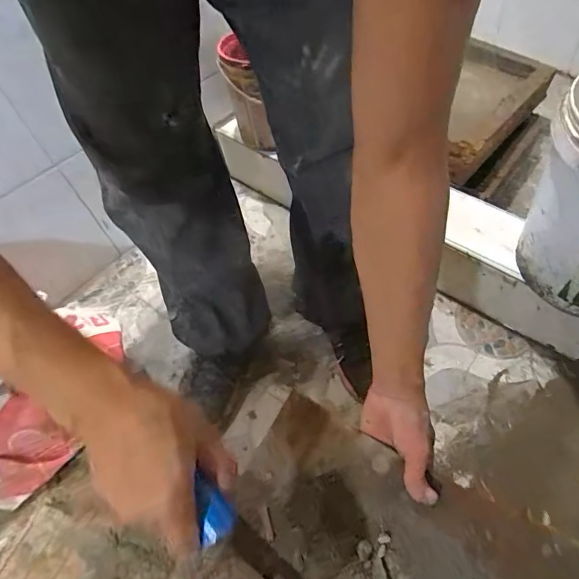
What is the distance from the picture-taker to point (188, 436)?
0.339 meters

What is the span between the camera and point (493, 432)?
76.0cm

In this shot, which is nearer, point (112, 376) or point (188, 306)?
point (112, 376)

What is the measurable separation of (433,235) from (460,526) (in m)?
0.300

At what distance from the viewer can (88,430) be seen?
1.052 ft

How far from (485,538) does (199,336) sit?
55.4 centimetres

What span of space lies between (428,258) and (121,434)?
276 millimetres

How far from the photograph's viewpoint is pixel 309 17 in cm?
47.7

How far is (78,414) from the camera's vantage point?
320 mm

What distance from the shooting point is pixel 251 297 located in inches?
30.54

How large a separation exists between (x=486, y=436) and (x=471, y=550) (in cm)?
38.7

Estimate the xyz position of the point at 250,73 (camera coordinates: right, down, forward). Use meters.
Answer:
(-0.067, -0.424, 0.854)

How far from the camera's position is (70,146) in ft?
2.879

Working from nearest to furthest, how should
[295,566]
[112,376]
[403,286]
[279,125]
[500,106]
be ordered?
[112,376] < [403,286] < [295,566] < [279,125] < [500,106]

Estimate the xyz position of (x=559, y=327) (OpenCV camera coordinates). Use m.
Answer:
(0.520, 0.073, 0.737)

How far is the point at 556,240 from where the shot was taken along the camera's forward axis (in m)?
0.610

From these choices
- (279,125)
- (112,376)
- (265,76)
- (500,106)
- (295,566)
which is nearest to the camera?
(112,376)

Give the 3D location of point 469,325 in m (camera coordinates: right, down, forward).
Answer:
(0.398, 0.079, 0.874)

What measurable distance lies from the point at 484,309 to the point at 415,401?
53.5cm

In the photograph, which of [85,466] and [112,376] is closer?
[112,376]

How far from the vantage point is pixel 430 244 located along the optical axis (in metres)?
0.370

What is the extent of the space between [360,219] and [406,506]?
30.9 centimetres
